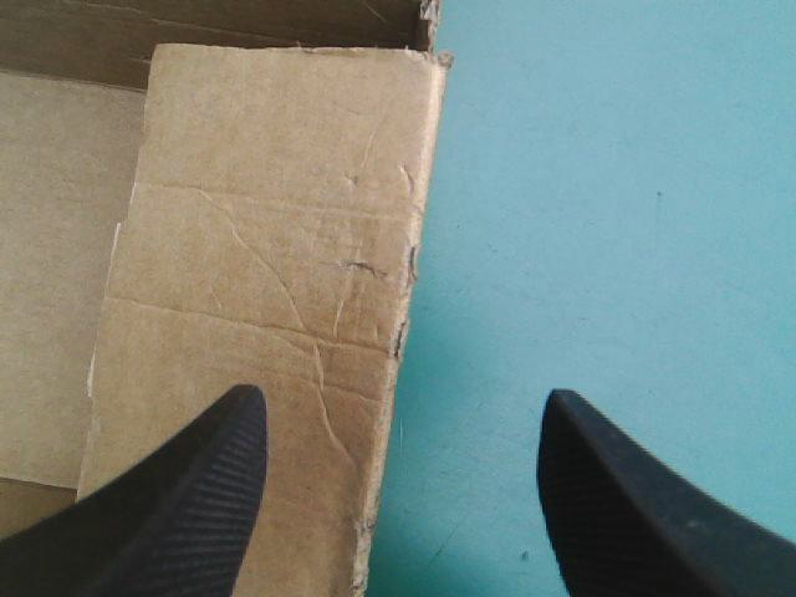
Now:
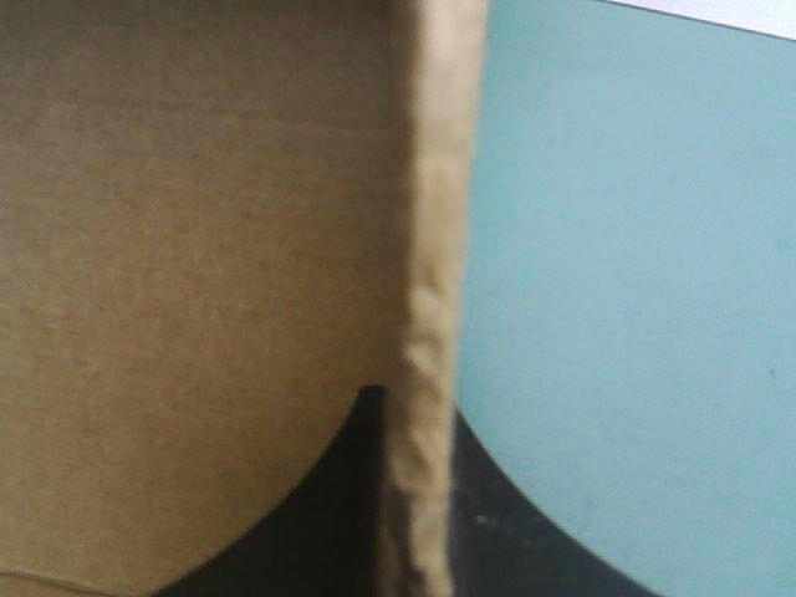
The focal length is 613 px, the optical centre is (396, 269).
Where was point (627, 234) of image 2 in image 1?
out of view
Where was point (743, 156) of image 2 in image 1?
out of view
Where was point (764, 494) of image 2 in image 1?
[583, 307]
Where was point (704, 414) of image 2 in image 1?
[542, 217]
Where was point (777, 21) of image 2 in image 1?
out of view
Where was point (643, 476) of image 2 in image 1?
[461, 277]
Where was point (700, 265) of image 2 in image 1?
[581, 43]
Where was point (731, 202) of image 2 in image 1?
out of view
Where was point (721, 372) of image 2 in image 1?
[572, 173]
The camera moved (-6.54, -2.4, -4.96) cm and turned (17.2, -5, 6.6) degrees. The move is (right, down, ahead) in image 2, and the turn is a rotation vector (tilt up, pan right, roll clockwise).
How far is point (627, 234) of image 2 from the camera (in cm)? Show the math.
Same point in image 1: out of view, so can't triangulate
Estimated depth ≈ 34.8 cm
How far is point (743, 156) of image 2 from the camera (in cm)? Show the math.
Same point in image 1: out of view, so can't triangulate
Estimated depth ≈ 35.4 cm
